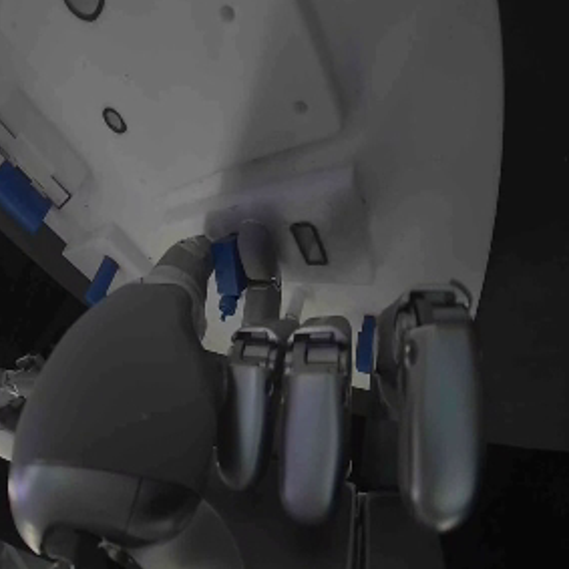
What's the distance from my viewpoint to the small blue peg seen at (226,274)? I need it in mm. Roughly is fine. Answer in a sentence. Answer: The camera is separated from the small blue peg seen at (226,274) by 129 mm.
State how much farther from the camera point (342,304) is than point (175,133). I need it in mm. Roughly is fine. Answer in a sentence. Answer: Point (342,304) sits deeper in the scene than point (175,133), by 72 mm.
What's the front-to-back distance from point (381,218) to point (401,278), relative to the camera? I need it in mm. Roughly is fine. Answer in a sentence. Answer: Taking point (381,218) as the reference, point (401,278) is farther away by 22 mm.
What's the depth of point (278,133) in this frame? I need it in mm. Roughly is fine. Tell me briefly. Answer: Along the camera's viewing axis, point (278,133) is 88 mm out.
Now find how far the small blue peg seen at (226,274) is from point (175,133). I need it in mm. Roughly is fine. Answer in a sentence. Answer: The distance of point (175,133) from the small blue peg seen at (226,274) is about 57 mm.
